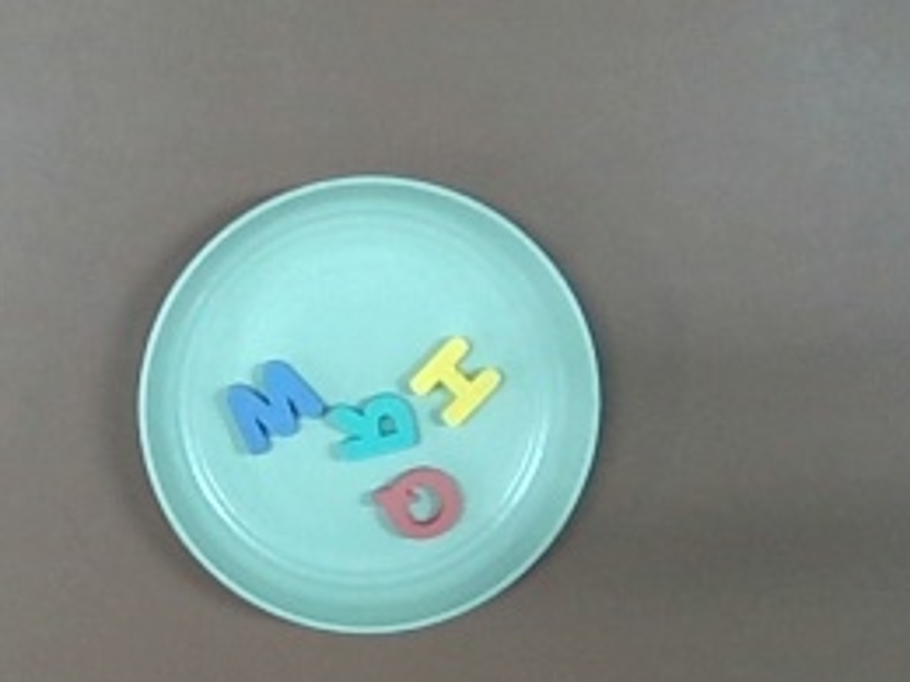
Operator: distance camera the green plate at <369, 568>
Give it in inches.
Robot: 24.3 in
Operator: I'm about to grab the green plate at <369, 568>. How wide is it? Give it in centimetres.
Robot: 20.1 cm
